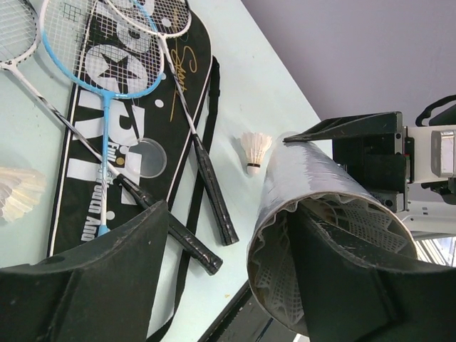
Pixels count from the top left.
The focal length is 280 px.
1. If this photo were cut into a left photo and a right photo, which one, right or left, would the white shuttlecock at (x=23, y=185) mostly be missing from? Answer in JSON.
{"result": "right"}
2. Which vertical line of a 3x3 composition grid lies closer to the white shuttlecock: right or left? Answer in JSON.
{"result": "left"}
3. If they were exactly equal in size, which would fill more of the frame: the white shuttlecock or the dark racket handle at (x=229, y=235)? Answer in JSON.
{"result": "the white shuttlecock"}
4. Which of the white shuttlecock or the black-wrapped racket handle at (x=211, y=263) survives longer if the picture is cropped upward from its bottom? Answer in JSON.
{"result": "the white shuttlecock"}
